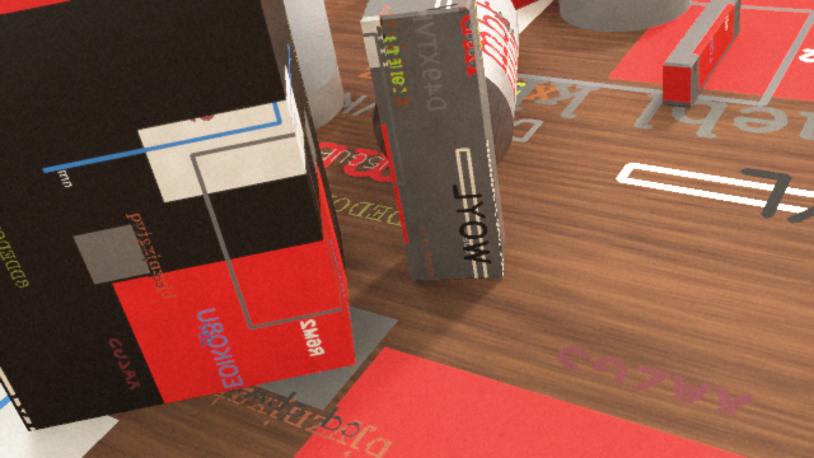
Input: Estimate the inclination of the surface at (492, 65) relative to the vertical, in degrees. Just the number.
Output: 40
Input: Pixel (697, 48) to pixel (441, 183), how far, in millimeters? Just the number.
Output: 132
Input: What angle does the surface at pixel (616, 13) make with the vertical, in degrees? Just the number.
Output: 0
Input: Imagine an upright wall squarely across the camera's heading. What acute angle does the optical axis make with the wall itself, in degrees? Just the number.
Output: 55
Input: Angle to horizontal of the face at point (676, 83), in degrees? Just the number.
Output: 90
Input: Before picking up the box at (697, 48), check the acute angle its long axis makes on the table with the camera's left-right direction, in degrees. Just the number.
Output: 59
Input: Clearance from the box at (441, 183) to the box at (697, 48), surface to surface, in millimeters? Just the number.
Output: 94
